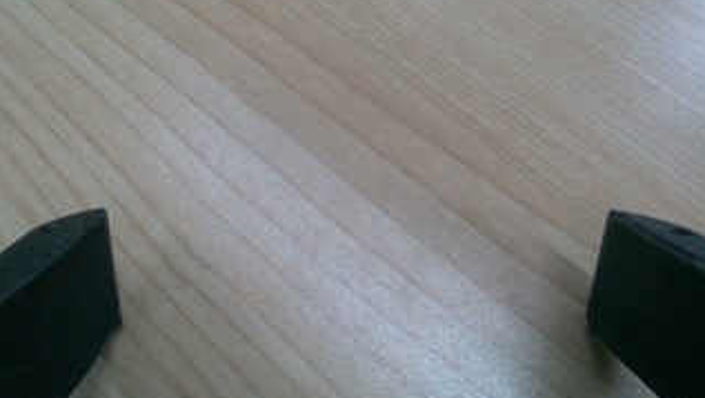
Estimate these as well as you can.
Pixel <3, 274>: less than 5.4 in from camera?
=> yes
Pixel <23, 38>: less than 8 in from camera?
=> yes
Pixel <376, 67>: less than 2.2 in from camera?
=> no
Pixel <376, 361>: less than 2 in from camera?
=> no
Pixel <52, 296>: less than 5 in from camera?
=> yes
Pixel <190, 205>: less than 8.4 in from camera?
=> yes
